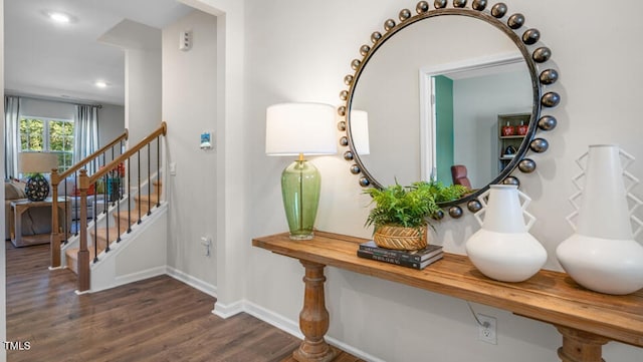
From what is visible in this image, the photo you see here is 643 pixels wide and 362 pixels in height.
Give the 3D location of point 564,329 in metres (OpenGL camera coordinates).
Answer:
(0.73, -0.45, -1.05)

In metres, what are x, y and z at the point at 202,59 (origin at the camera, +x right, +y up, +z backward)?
(-1.05, 1.07, -3.05)

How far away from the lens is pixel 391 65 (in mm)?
1717

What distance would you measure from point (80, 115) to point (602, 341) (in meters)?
9.59

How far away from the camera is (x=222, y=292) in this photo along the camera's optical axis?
98.8 inches

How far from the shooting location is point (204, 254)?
9.99 feet

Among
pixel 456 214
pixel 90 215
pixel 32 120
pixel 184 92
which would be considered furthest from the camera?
pixel 32 120

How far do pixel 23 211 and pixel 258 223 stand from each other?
406 centimetres

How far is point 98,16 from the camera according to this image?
3.36m

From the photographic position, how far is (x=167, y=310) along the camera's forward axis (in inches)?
101

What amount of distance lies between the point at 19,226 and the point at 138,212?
2.14 meters

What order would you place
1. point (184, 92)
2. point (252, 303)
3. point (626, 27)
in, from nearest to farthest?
1. point (626, 27)
2. point (252, 303)
3. point (184, 92)

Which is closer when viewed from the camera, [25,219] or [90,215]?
[25,219]

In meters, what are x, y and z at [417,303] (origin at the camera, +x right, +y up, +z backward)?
(0.46, -0.59, -1.66)

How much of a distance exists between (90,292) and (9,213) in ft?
10.5

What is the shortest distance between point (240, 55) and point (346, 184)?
4.28ft

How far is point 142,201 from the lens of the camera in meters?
3.89

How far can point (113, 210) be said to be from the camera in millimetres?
4199

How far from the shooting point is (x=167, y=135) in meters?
3.50

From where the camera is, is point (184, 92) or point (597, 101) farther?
point (184, 92)

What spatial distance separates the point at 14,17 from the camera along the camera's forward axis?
339 cm

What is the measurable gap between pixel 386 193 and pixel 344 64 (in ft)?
2.76

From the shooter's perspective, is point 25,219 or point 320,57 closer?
point 320,57
